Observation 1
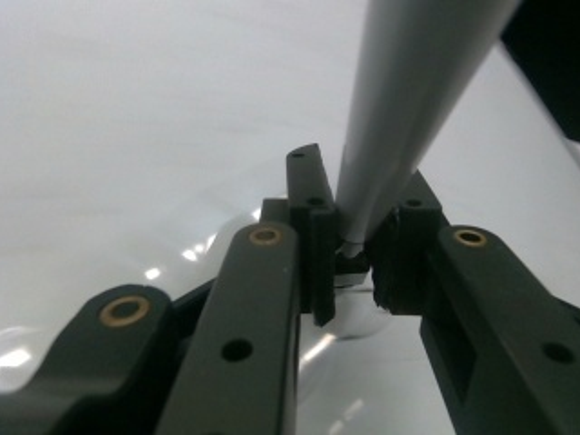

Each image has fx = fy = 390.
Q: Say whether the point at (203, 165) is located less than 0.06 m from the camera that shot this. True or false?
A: False
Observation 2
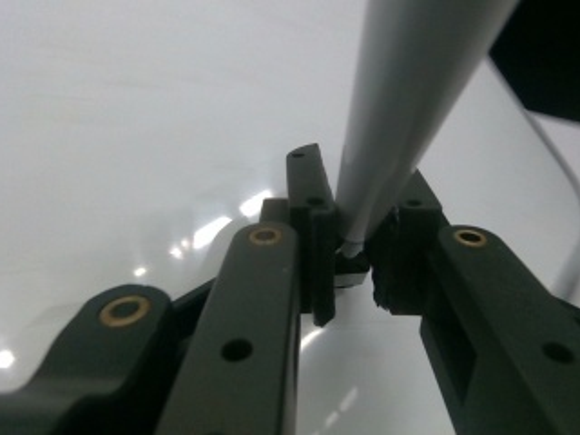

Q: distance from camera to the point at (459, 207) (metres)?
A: Approx. 0.159 m
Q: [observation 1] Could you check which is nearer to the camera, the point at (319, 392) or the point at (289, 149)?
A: The point at (319, 392)
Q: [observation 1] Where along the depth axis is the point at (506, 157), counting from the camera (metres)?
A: Approx. 0.185 m
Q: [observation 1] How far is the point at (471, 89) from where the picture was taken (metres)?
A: Approx. 0.193 m
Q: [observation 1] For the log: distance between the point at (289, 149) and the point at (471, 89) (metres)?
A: Approx. 0.118 m
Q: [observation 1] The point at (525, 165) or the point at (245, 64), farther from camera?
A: The point at (525, 165)
